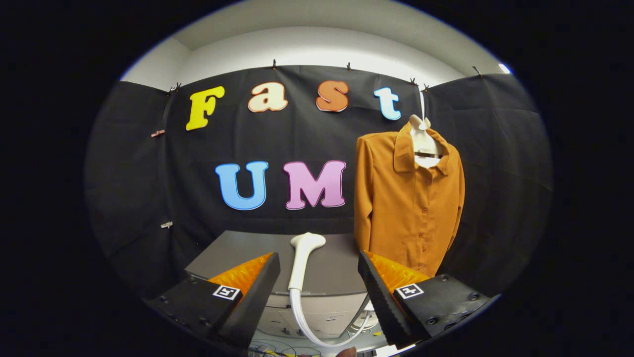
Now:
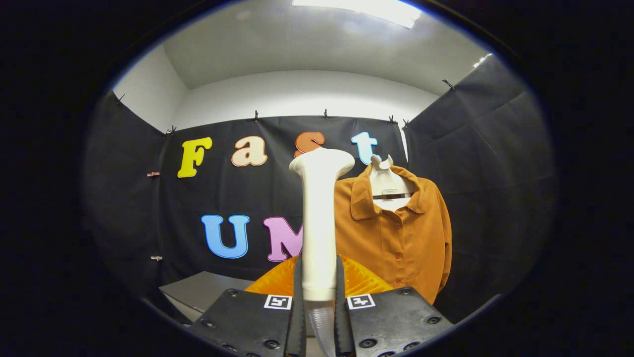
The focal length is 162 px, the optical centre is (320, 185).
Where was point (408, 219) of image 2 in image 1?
[436, 178]
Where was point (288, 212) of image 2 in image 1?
[308, 157]
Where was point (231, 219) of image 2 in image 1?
[248, 166]
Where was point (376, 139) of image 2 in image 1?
[397, 96]
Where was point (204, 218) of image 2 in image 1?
[218, 168]
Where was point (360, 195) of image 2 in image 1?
[403, 149]
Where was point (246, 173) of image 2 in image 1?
[264, 118]
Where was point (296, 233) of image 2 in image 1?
[316, 178]
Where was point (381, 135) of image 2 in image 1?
[402, 93]
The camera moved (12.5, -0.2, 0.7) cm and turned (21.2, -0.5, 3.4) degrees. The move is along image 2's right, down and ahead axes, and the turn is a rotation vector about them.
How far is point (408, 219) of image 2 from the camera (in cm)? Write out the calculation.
In image 1: (436, 178)
Lens distortion: too large to triangulate
Depth by eye: about 38.0 cm
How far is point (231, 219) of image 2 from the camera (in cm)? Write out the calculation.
In image 1: (248, 166)
Lens distortion: too large to triangulate
Depth by eye: about 82.5 cm
